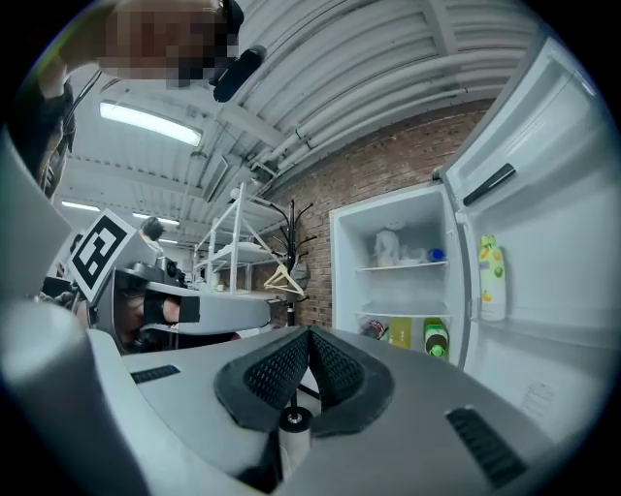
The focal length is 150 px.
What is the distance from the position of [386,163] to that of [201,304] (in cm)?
141.8

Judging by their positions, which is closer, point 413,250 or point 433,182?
point 433,182

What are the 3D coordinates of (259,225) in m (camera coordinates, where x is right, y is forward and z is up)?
(-0.643, 1.797, 0.323)

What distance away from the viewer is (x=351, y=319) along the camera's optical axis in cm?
62.1

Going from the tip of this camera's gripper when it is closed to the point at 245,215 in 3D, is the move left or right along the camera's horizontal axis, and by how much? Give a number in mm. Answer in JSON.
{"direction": "left", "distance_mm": 704}

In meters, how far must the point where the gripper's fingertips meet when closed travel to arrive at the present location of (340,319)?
0.52

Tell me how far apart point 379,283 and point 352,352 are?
90.3cm

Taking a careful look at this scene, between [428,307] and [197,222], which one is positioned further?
[197,222]

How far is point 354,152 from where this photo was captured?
1.26 metres

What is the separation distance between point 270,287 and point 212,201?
8.214 feet

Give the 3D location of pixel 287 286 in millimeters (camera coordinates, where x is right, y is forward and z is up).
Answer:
(-142, 908, -227)

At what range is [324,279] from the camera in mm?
1282

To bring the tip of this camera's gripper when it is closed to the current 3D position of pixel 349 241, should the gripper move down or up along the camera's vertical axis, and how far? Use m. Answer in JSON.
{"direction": "up", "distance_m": 0.095}

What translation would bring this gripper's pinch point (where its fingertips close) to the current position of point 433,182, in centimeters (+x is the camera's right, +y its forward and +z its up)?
(42.2, 27.6, 28.3)

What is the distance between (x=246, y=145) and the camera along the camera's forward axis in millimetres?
1688

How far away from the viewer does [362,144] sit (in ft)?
3.97

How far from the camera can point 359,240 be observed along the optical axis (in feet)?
2.52

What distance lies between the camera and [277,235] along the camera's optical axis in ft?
6.01

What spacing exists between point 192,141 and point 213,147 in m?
0.64

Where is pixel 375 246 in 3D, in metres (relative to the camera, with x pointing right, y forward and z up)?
(0.353, 0.746, 0.021)

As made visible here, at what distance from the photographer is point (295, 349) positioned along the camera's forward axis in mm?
86

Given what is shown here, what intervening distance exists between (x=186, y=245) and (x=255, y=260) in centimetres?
349.9

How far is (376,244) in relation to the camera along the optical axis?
724 mm

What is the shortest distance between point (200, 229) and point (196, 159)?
11.024 feet

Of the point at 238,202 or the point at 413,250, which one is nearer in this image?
the point at 413,250

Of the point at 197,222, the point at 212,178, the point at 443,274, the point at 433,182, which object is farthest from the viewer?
the point at 197,222

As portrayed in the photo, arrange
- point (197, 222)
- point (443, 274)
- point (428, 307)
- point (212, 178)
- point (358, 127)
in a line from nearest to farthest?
point (443, 274)
point (428, 307)
point (358, 127)
point (212, 178)
point (197, 222)
